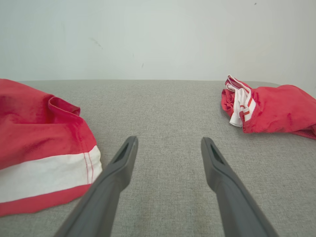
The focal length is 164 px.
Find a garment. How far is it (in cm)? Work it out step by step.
Position in the image: (20, 131)
Edge pixels: (31, 87), (31, 212)
Apparent size = 212 − 87 = 125 px
Real size ≈ 14.1 cm
Distance from the camera = focal length × real size / apparent size = 164 × 14.1 / 125 = 18.5 cm
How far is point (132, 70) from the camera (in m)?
0.632
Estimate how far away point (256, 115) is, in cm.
23.3
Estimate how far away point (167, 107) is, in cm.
30.4
